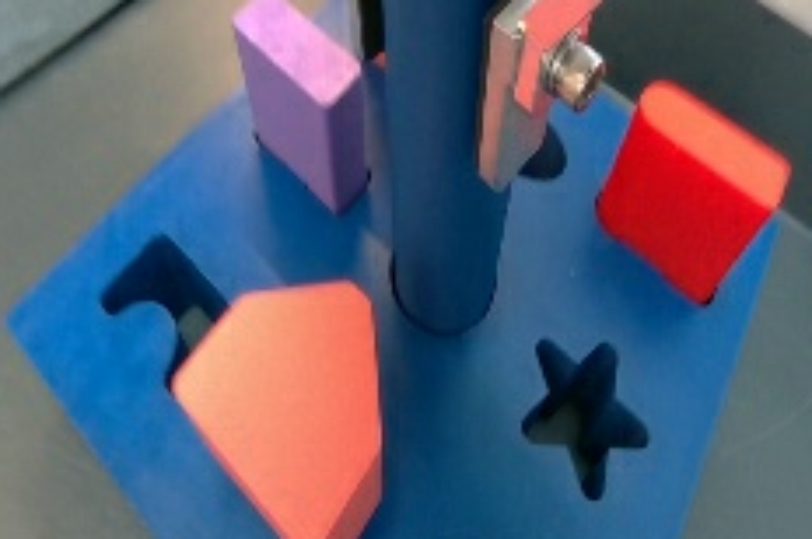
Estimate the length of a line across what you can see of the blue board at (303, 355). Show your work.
Actual span ≈ 26.7 cm
Opposite edges: (29, 355), (736, 355)
Apparent span = 736 - 29 = 707 px
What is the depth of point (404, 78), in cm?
14.3
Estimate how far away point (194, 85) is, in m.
0.325
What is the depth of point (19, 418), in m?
0.236
